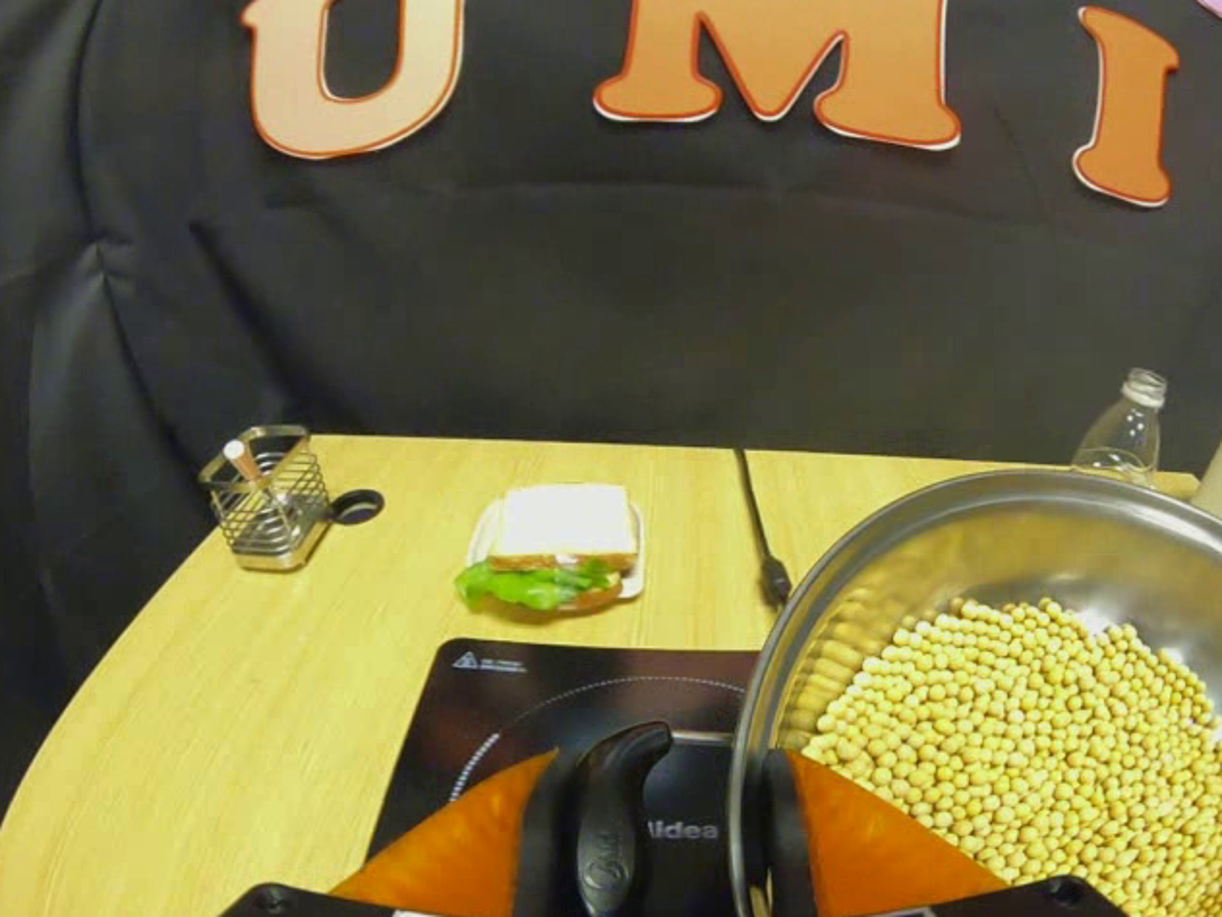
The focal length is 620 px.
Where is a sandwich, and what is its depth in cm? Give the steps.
Location: (563, 540)
Edges: (490, 547), (637, 547)
Apparent span = 637 - 490 = 147 px
Physical span ~ 11.0 cm
Distance = focal length * physical span / apparent span = 620 * 11.0 / 147 = 46.4 cm
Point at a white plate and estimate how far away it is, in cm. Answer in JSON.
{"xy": [631, 579], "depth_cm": 47.0}
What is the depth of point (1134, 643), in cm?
21.1
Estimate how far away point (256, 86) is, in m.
0.476
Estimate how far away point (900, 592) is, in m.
0.211
